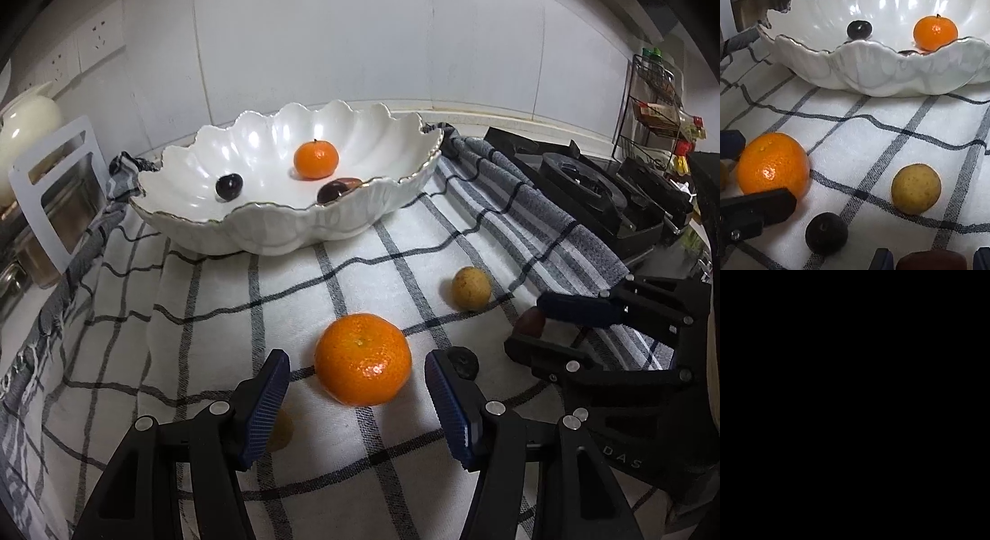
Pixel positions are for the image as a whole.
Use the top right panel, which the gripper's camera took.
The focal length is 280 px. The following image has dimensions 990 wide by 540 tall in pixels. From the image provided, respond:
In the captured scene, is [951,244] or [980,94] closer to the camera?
[951,244]

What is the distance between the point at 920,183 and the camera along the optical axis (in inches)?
5.30

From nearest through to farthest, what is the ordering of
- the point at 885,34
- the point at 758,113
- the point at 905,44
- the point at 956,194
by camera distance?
the point at 956,194, the point at 758,113, the point at 905,44, the point at 885,34

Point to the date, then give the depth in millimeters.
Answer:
(931, 269), 103 millimeters

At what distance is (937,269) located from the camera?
10.2 centimetres

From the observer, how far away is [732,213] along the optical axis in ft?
0.354

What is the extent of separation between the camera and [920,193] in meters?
0.133

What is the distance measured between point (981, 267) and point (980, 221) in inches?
1.87

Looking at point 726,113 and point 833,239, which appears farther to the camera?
point 726,113

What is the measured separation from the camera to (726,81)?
0.321m

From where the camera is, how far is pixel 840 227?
0.440 feet

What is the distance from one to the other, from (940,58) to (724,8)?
36.9 cm

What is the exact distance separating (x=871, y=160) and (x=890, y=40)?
0.636 feet

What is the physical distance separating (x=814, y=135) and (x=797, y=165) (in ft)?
0.194

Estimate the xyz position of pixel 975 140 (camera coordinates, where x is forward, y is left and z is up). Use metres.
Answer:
(0.171, -0.079, -0.003)

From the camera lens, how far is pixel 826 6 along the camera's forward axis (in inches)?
13.45

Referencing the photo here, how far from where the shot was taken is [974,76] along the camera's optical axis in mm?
186

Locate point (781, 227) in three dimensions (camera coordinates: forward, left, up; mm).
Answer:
(151, 45, -51)
